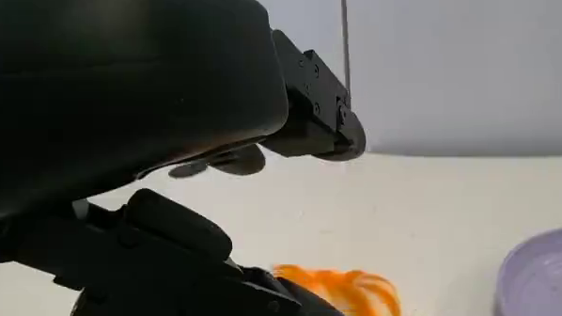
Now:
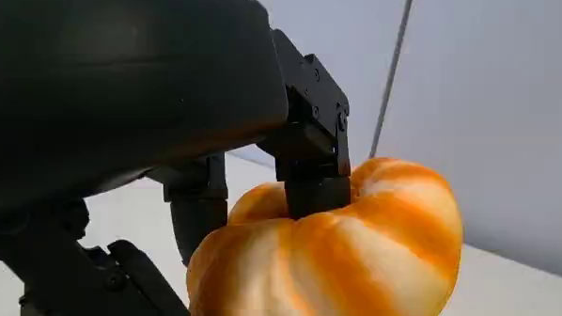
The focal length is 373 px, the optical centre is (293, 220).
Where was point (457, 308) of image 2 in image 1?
[458, 212]
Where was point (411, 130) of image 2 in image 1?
[372, 84]
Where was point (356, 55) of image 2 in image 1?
[307, 36]
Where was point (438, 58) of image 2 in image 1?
[376, 18]
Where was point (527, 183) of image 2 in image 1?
[481, 97]
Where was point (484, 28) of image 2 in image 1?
out of view
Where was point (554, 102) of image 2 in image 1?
[481, 25]
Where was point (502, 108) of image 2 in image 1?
[441, 42]
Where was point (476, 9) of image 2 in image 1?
out of view
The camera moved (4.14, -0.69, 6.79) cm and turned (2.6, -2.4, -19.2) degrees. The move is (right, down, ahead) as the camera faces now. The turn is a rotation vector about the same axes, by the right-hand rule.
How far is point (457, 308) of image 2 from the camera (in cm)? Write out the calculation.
Same point in image 1: (458, 212)
Lens distortion: small
Corrected for the turn = (458, 212) rotated by (-2.6, 2.4, 19.2) degrees = (468, 287)
Parallax in y = 287 - 308 = -21 px
Pixels from centre = 287 - 220 = 67 px
Depth = (focal length * move down - pixels from centre * move ahead) / parallax = (373 * (-0.69) - 67 * 6.79) / (-21) = (-257.37 - 454.93) / (-21) = -712.3 / (-21) = 33.9 cm
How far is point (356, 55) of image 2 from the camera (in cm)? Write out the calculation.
Same point in image 1: (307, 36)
Lens distortion: small
Corrected for the turn = (307, 36) rotated by (-2.6, 2.4, 19.2) degrees = (378, 72)
Parallax in x = 378 - 356 = 22 px
Pixels from centre = 378 - 293 = 85 px
Depth = (focal length * move right - pixels from centre * move ahead) / parallax = (373 * 4.14 - 85 * 6.79) / 22 = (1544.22 - 577.15) / 22 = 967.07 / 22 = 44.0 cm
